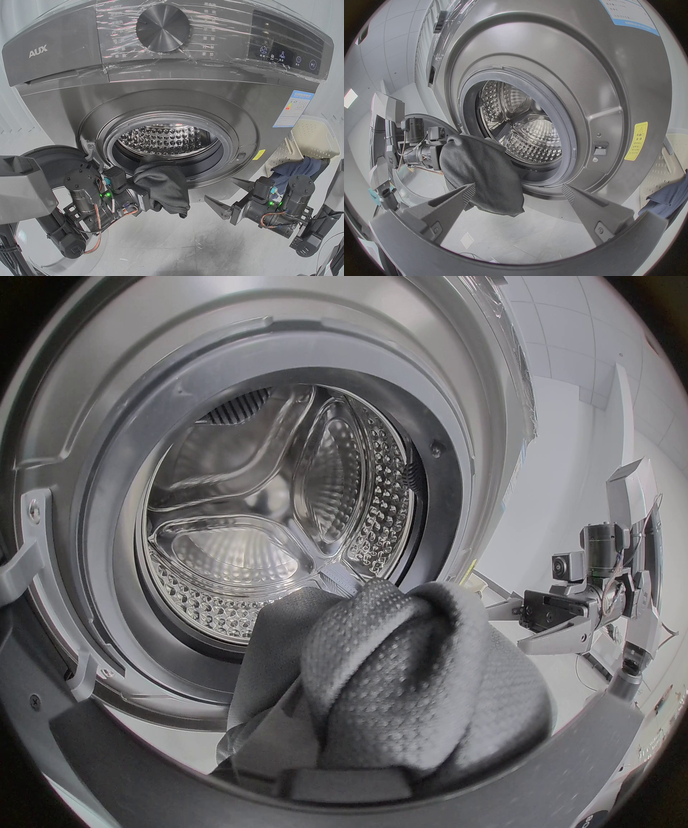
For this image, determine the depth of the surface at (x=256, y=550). The camera is 15.2 inches from the surface at (x=256, y=550).
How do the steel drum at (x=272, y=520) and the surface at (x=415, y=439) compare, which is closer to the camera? The surface at (x=415, y=439) is nearer the lens.
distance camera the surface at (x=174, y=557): It's roughly 11.6 inches from the lens.
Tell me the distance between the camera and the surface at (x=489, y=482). The depth is 7.0 inches.
